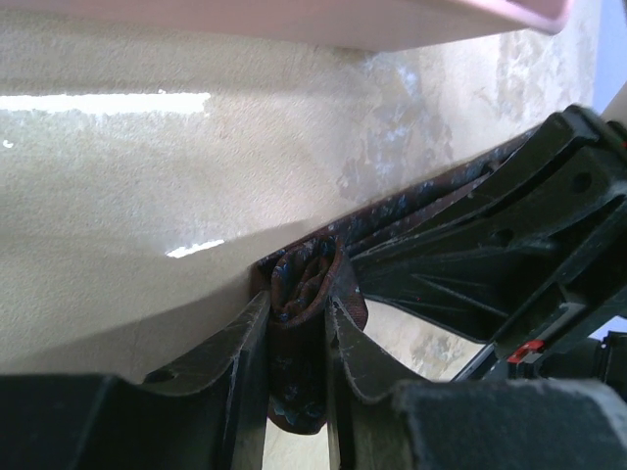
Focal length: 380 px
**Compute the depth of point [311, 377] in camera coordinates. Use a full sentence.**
From where the picture was taken, point [311, 377] is about 12.3 cm away.

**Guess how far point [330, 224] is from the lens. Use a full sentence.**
The camera sees point [330, 224] at a depth of 19.4 cm.

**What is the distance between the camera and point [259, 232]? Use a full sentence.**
Along the camera's viewing axis, point [259, 232] is 16.4 cm out.

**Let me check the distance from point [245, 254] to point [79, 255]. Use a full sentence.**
The estimated distance from point [79, 255] to point [245, 254] is 6.1 cm.

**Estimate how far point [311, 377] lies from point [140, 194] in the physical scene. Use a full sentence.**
The segment joining point [140, 194] and point [311, 377] has a length of 8.3 cm.

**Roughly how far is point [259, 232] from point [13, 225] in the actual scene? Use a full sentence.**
The 3D distance between point [259, 232] and point [13, 225] comes to 8.4 cm.

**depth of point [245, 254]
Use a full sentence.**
Along the camera's viewing axis, point [245, 254] is 16.0 cm out.

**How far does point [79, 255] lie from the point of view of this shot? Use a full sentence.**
Relative to the camera, point [79, 255] sits at a depth of 11.6 cm.

